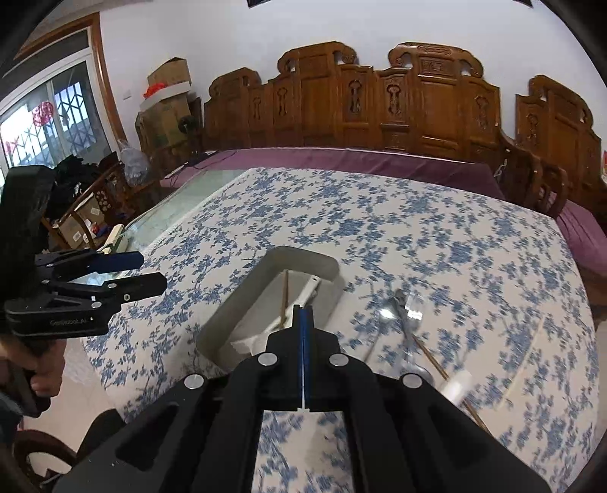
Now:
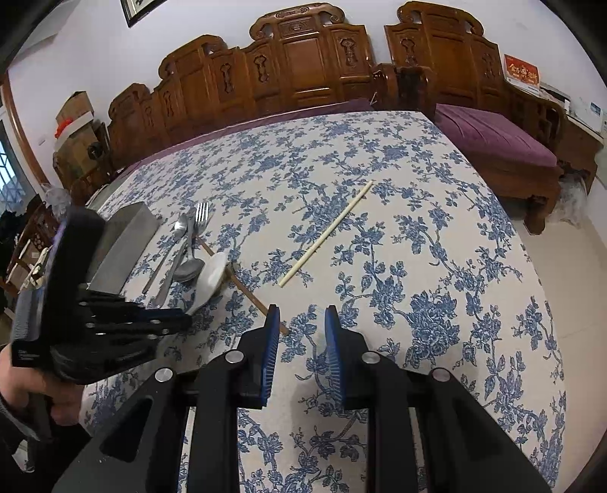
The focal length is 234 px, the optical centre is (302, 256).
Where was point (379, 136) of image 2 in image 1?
[537, 251]
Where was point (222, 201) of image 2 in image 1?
[427, 293]
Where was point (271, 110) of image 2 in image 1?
[397, 146]
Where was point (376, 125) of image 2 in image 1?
[530, 232]
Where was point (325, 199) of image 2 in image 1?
[518, 327]
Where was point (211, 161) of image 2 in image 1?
[381, 213]
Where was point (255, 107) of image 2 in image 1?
[380, 137]
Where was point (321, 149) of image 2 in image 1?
[500, 253]
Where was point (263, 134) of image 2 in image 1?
[430, 198]
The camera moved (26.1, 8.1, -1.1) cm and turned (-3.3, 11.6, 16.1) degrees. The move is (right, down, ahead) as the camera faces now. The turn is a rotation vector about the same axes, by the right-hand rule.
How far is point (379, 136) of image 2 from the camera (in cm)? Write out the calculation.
Match in image 1: (537, 251)
Lens distortion: too large to triangulate
Estimated depth ~ 41.6 cm
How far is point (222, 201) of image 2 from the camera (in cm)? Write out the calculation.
Match in image 1: (427, 293)
Lens distortion: too large to triangulate
Estimated depth ~ 36.3 cm
